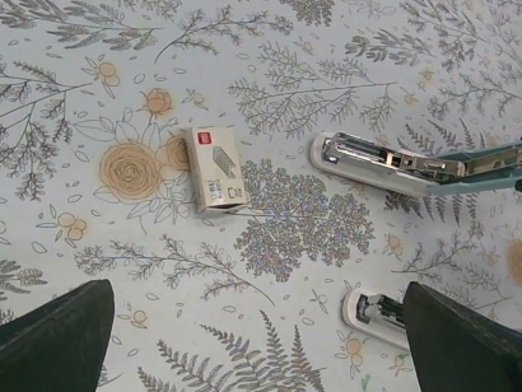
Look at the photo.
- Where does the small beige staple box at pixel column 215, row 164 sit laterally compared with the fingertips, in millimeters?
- Left by 31 mm
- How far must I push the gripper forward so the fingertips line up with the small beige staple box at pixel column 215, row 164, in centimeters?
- About 16.2 cm
